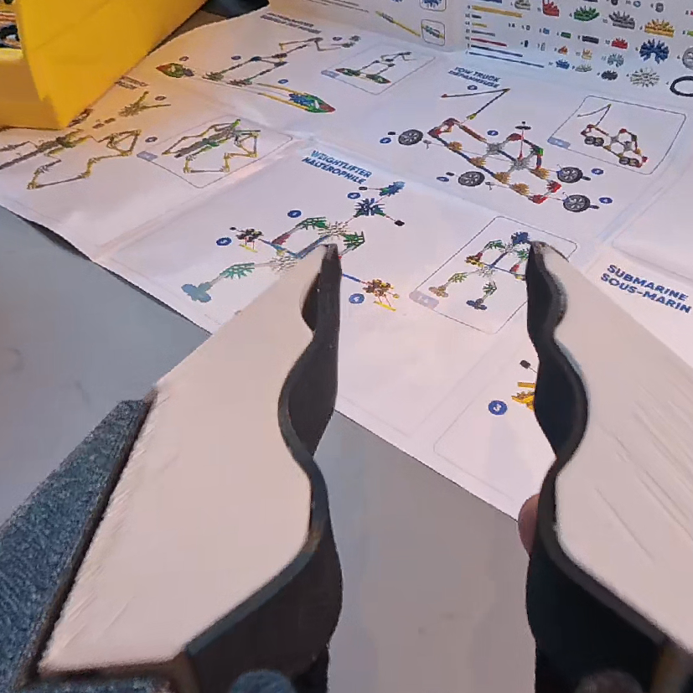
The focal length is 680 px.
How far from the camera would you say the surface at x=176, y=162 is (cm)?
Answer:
39 cm
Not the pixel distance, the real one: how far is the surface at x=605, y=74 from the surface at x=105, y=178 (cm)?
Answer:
30 cm
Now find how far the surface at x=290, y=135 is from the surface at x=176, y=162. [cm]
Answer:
7 cm
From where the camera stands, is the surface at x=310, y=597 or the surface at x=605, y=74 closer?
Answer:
the surface at x=310, y=597
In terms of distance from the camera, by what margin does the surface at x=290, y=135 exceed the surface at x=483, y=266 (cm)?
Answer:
10 cm
